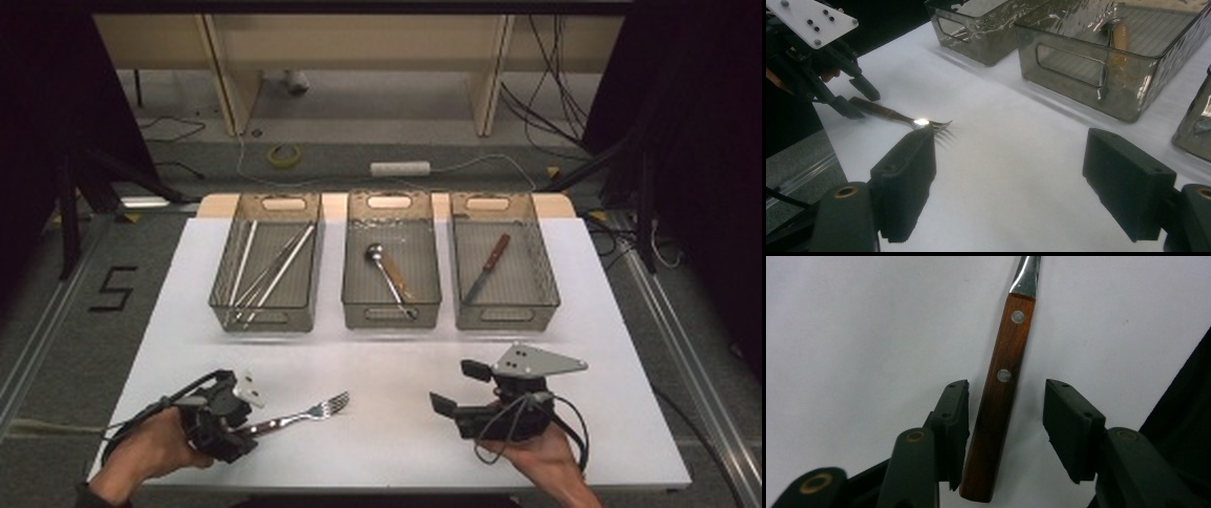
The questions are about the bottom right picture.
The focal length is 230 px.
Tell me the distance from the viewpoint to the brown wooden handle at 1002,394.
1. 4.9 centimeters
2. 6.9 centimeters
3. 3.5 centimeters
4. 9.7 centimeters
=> 4. 9.7 centimeters
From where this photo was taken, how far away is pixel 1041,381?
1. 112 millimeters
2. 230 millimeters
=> 1. 112 millimeters
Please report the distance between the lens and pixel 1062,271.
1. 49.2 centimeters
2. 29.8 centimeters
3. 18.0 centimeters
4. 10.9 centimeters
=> 4. 10.9 centimeters
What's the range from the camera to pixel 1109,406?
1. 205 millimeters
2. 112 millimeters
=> 2. 112 millimeters
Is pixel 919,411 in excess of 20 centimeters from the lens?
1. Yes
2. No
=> 2. No
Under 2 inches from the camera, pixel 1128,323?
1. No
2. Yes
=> 1. No
